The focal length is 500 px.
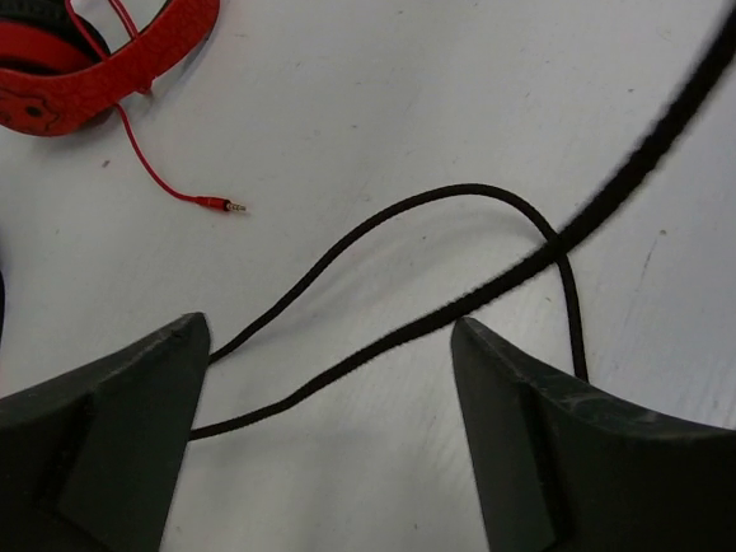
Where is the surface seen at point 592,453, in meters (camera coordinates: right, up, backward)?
(0.029, -0.023, -0.065)

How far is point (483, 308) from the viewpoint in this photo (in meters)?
0.217

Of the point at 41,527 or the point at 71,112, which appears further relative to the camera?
the point at 71,112

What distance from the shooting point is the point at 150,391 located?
10.6 cm

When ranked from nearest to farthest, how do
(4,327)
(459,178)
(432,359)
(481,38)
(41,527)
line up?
1. (41,527)
2. (432,359)
3. (459,178)
4. (481,38)
5. (4,327)

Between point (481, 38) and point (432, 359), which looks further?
point (481, 38)

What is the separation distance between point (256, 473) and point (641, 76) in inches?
9.93

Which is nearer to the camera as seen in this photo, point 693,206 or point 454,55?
point 693,206

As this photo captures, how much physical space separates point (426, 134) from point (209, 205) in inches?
5.04

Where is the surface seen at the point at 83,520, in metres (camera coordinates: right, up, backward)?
(-0.047, -0.040, -0.079)

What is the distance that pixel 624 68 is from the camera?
237 millimetres

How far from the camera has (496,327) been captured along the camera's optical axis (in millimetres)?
212

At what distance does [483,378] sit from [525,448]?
2.8cm

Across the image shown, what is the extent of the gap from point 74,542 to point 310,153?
0.751ft

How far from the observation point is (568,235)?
0.711 ft

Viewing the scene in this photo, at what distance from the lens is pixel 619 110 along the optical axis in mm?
230

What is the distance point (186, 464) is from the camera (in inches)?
9.15

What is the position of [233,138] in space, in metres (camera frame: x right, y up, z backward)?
(-0.083, 0.085, -0.301)

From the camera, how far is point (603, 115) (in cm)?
23.2

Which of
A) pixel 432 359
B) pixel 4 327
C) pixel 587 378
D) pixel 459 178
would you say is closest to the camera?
pixel 587 378

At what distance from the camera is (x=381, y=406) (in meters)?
0.215

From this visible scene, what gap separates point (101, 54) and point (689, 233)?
32.8 cm

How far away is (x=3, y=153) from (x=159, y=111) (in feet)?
0.494
